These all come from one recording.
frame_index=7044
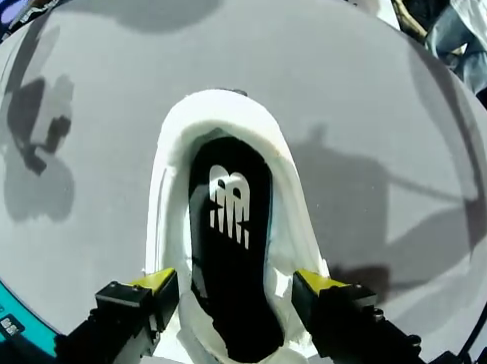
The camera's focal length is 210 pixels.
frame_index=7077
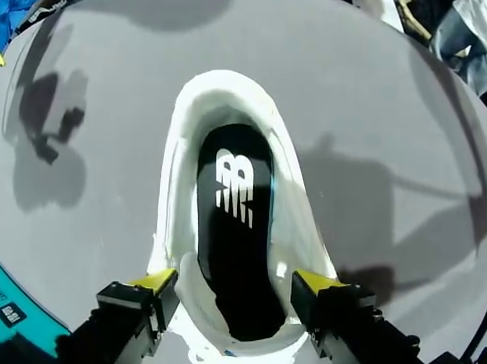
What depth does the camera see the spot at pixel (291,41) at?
20.8 cm

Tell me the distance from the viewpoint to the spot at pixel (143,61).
20.7 cm

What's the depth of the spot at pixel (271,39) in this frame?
20.8 cm

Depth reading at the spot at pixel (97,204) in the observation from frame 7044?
18.8 cm

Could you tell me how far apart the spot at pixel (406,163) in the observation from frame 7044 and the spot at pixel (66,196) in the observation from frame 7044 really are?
40.7 cm

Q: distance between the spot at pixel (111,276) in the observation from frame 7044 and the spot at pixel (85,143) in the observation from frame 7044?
15.4 cm

